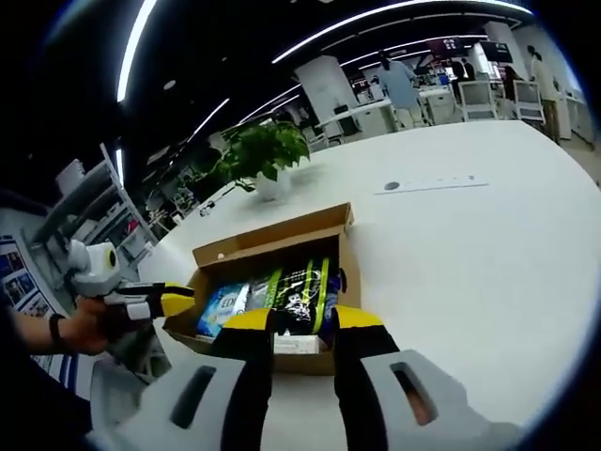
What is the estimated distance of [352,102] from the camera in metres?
4.392

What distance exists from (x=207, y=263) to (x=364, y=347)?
38.2 centimetres

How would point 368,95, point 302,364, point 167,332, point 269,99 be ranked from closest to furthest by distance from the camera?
point 302,364 → point 167,332 → point 368,95 → point 269,99

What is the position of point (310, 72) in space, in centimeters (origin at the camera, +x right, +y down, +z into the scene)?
(23.5, -396.3, 416.2)

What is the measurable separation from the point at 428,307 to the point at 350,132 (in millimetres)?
4417

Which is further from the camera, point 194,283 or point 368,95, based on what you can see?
point 368,95

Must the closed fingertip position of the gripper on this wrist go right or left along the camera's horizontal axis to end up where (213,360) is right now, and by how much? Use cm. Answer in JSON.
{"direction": "left", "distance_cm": 4.4}

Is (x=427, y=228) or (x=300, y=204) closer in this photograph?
(x=427, y=228)

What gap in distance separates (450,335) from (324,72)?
564.2 cm

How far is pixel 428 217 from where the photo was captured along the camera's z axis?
31.2cm

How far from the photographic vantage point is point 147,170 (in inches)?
170.05

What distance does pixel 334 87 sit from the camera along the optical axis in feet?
13.912

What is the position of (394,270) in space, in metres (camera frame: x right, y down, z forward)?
(0.138, 0.071, 0.265)

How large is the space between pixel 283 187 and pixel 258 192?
0.335ft

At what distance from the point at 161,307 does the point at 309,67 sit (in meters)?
5.738

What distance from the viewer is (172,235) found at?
1219 mm

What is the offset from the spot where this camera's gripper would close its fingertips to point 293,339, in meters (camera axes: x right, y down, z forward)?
(-0.019, 0.063, 0.047)

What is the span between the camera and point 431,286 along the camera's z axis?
0.211 metres

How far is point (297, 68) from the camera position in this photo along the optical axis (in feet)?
13.796

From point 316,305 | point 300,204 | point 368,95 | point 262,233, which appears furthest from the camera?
point 368,95

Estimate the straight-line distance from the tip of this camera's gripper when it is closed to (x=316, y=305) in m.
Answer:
0.088

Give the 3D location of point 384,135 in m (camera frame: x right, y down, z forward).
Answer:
(0.424, -0.443, 0.882)

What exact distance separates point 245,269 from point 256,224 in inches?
13.01

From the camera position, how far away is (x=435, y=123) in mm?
2032

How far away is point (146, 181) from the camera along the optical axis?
169.65 inches

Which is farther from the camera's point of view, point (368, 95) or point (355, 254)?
point (368, 95)

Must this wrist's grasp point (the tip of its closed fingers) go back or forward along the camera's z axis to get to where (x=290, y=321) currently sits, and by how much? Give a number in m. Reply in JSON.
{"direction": "forward", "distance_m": 0.077}
